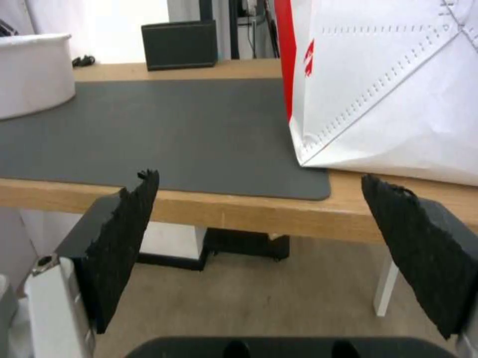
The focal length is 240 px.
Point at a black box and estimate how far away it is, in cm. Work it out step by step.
Location: (175, 45)
Edge pixels: (144, 47), (216, 42)
Span in the image = sqrt((216 - 144)^2 + (47 - 42)^2) = 72 px
Physical span: about 20.9 cm
Depth = focal length * physical span / span in the image = 240 * 20.9 / 72 = 69.7 cm
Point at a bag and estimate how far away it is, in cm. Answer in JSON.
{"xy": [381, 73], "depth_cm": 19.1}
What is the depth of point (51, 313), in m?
0.060
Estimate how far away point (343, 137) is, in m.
0.217
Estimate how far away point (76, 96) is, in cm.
51.2
